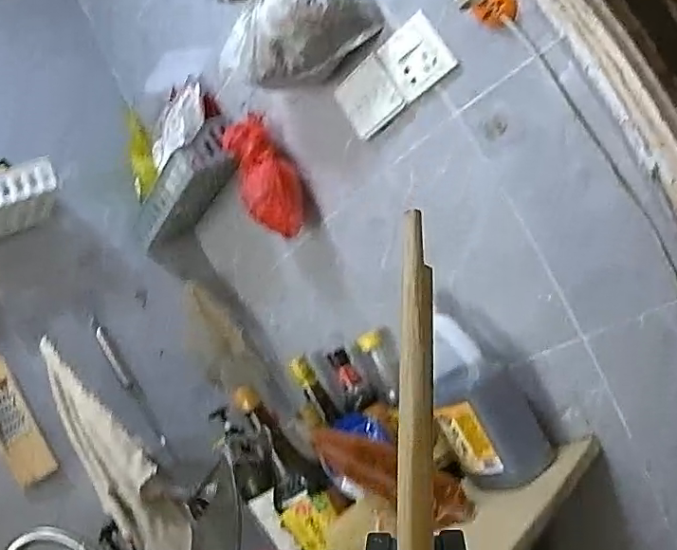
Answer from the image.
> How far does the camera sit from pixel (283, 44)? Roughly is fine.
68cm
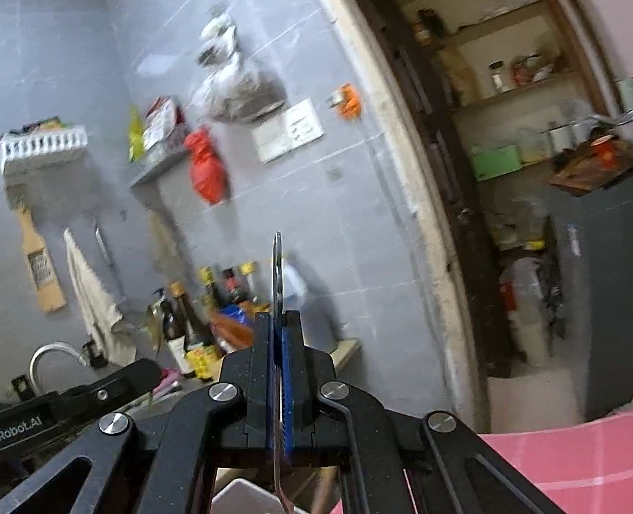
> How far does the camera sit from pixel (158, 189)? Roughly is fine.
104cm
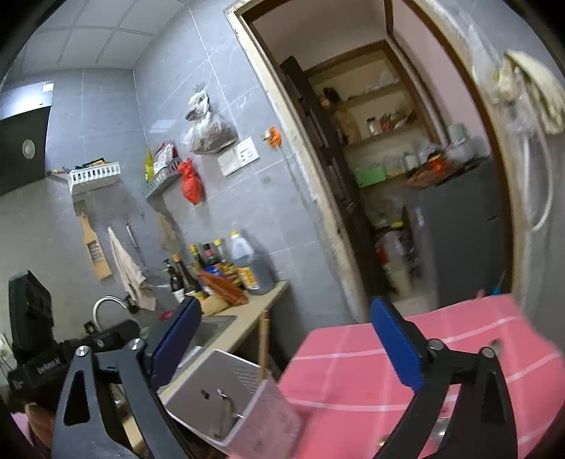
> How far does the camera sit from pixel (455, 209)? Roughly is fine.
77cm
